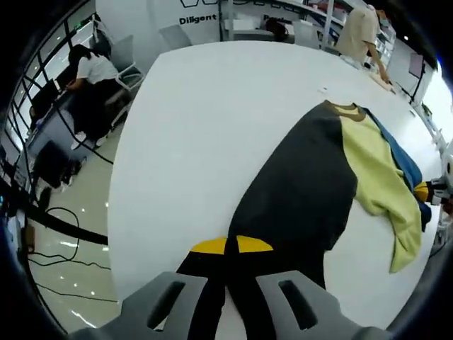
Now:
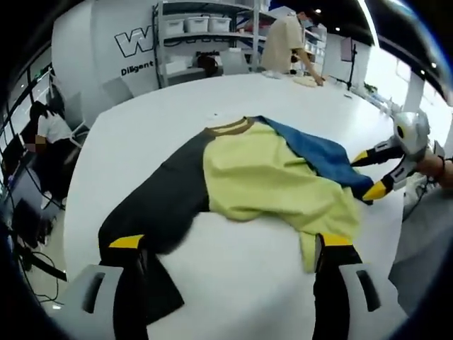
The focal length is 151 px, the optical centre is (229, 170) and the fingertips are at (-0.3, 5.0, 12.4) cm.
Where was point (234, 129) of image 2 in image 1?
[352, 115]
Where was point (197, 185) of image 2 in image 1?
[344, 168]
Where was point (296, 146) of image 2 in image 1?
[397, 157]
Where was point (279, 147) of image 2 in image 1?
[387, 152]
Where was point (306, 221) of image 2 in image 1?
[401, 229]
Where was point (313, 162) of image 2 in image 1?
[408, 178]
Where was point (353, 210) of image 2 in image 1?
[419, 231]
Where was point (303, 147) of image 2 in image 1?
[400, 160]
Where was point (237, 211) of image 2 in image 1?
[373, 204]
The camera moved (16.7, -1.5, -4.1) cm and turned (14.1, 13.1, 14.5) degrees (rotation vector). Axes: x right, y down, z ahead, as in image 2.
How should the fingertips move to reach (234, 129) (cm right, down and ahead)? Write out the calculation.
Match in image 1: (352, 115)
Lens distortion: too large to triangulate
Estimated depth ≈ 34.8 cm
Right of the camera = (x - centre x) · depth / focal length = (234 - 229) · 34.8 / 151 = 1.2 cm
Down from the camera = (y - centre y) · depth / focal length = (129 - 170) · 34.8 / 151 = -9.4 cm
From the fingertips = (right, down, depth) - fingertips = (1.2, -9.4, 34.8) - (-0.3, 5.0, 12.4) = (1.5, -14.4, 22.4) cm
Between the fingers? no
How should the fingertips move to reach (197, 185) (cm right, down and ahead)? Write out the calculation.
Match in image 1: (344, 168)
Lens distortion: too large to triangulate
Estimated depth ≈ 23.3 cm
Right of the camera ≈ -5.1 cm
Down from the camera ≈ 2.5 cm
From the fingertips = (right, down, depth) - fingertips = (-5.1, 2.5, 23.3) - (-0.3, 5.0, 12.4) = (-4.8, -2.5, 10.9) cm
Between the fingers? no
